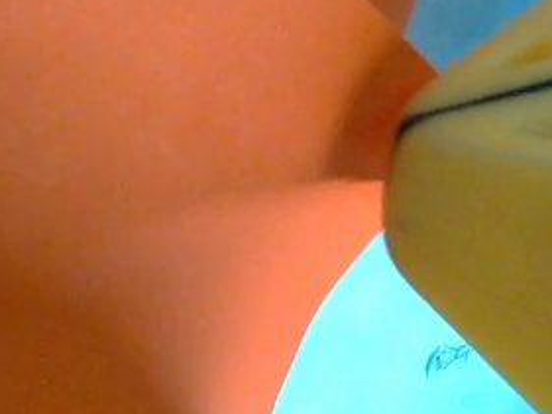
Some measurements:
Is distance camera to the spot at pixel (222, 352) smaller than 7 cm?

no

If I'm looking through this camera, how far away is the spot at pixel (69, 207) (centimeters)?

It's roughly 7.0 cm from the lens.

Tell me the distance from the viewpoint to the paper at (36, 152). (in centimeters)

That's 6.6 cm.

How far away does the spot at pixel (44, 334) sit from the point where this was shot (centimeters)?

Its depth is about 7.1 cm.

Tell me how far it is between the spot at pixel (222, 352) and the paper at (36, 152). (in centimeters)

My estimate is 3.7 cm.

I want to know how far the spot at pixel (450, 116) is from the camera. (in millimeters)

That's 71 mm.

